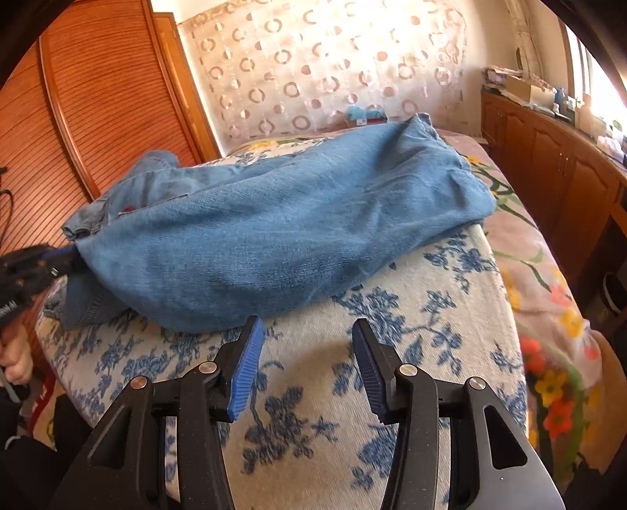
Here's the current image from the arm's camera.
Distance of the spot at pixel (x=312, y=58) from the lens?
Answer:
Around 141.5 cm.
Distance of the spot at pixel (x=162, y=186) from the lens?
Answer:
Around 25.9 cm.
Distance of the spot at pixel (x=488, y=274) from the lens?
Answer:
Around 13.1 cm.
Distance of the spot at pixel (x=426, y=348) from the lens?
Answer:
Around 11.3 cm.
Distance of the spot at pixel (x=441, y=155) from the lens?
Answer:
Around 20.3 cm.
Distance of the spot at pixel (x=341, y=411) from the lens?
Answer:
Around 10.2 cm.
